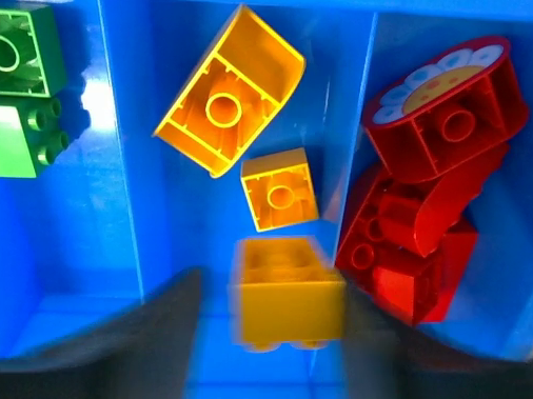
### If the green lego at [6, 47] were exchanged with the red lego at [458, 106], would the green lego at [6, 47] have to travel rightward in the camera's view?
yes

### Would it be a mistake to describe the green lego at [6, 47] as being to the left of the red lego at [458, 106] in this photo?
no

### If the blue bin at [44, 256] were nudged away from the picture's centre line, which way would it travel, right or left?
left

